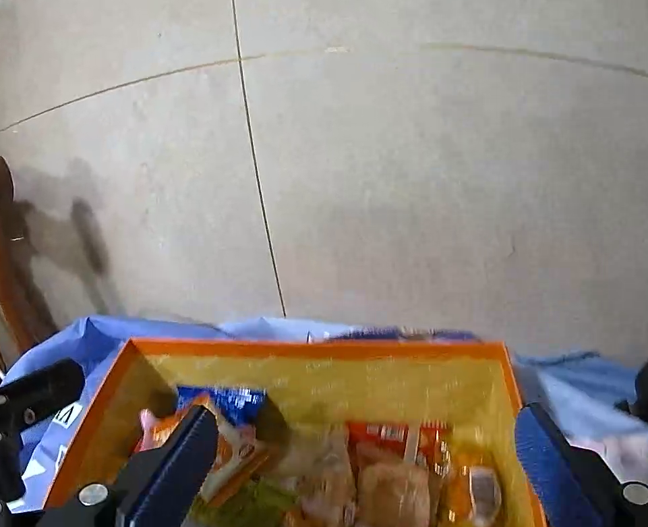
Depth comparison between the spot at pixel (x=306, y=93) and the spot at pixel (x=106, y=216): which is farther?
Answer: spot at pixel (x=106, y=216)
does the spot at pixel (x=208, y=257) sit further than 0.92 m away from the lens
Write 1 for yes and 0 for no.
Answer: 0
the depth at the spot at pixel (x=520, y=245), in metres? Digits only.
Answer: 0.342
